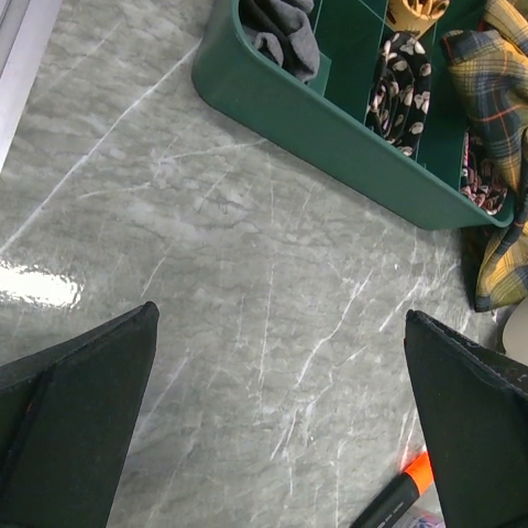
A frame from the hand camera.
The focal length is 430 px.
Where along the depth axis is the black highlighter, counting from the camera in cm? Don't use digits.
Thirty-seven centimetres.
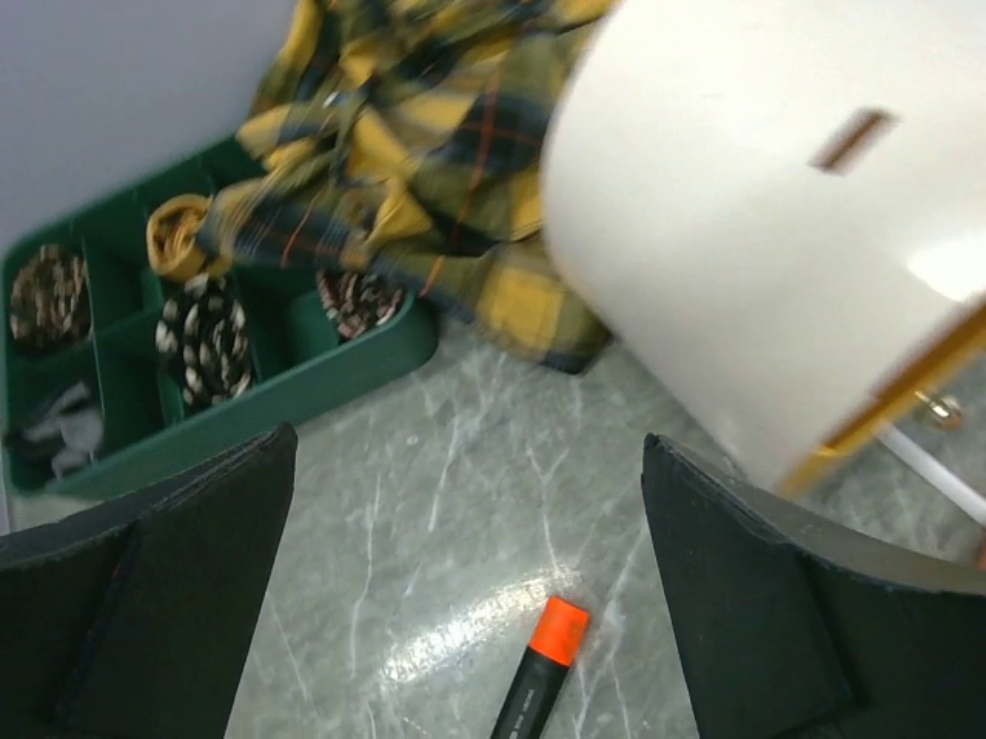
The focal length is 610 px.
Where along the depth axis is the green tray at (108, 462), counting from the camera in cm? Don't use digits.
Thirty-nine centimetres.
